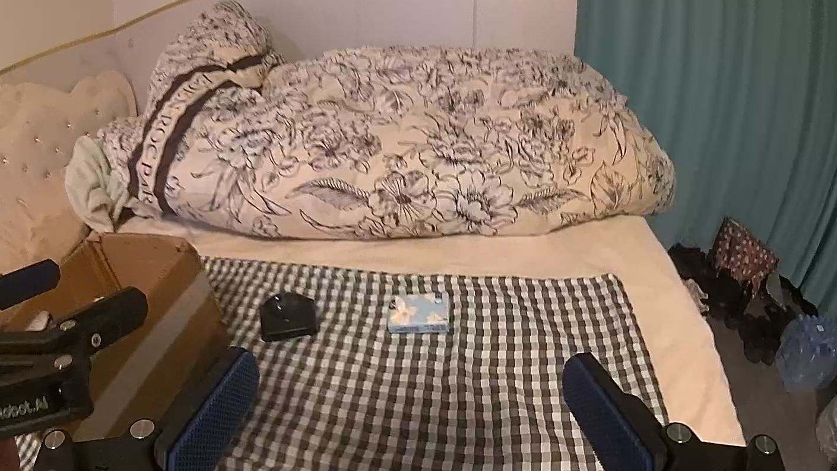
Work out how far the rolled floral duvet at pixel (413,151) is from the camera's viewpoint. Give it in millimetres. It's 586 mm away.
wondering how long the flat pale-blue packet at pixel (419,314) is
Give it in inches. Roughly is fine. About 3 in, I think.
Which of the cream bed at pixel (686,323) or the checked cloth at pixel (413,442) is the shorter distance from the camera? The closer one is the checked cloth.
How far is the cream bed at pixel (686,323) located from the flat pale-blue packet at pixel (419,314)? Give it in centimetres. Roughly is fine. roughly 37 cm
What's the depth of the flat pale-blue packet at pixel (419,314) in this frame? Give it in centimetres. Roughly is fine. It's roughly 43 cm from the lens.
